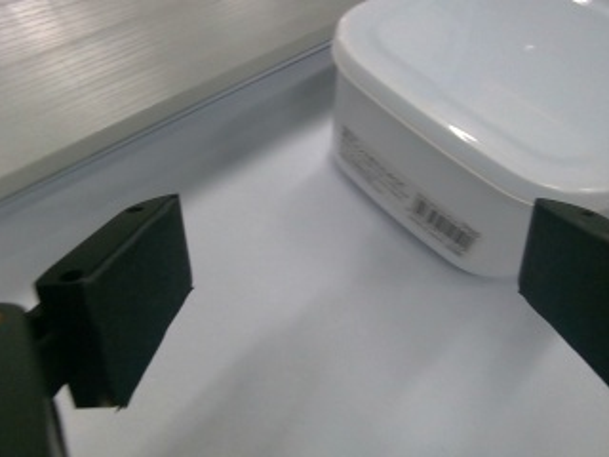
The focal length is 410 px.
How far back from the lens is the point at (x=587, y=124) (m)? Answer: 0.127
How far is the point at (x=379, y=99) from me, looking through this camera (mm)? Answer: 134
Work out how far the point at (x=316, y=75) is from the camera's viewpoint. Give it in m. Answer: 0.235
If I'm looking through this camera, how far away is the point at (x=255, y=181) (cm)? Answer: 19.0
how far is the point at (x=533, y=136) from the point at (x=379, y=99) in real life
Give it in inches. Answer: 1.9
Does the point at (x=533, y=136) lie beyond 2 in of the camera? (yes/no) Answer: yes
